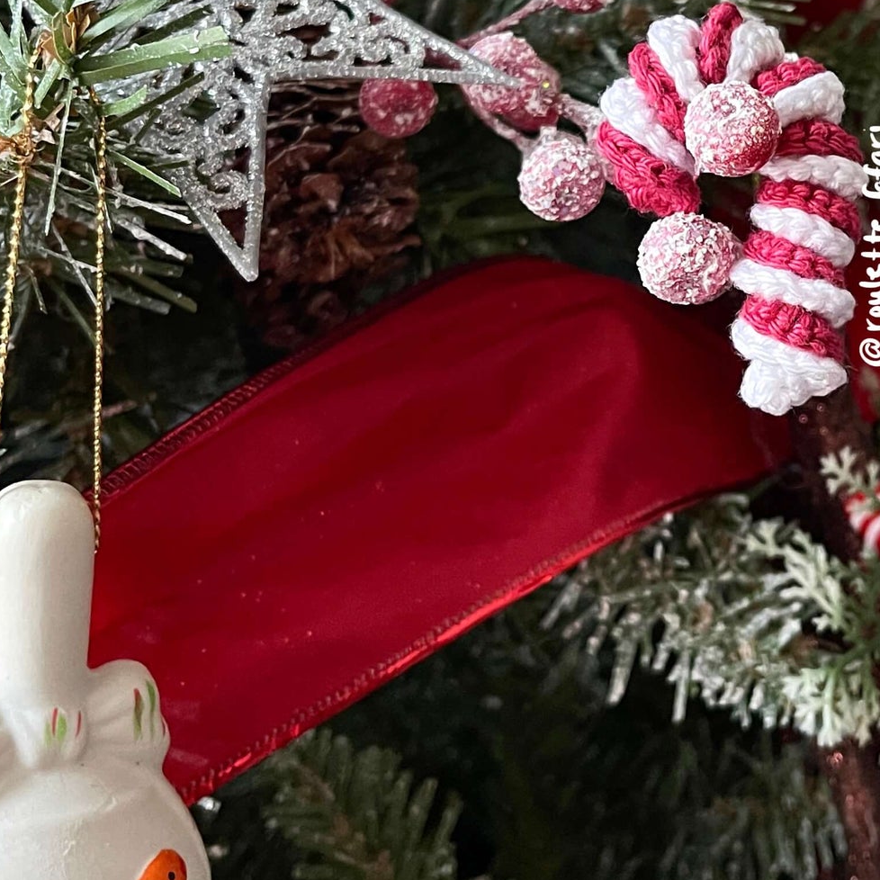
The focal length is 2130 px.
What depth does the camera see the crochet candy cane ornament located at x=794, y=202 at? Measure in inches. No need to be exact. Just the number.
13
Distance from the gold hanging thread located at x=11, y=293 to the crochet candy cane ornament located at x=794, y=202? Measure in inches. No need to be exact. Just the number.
5
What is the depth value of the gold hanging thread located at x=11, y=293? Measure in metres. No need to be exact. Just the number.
0.34
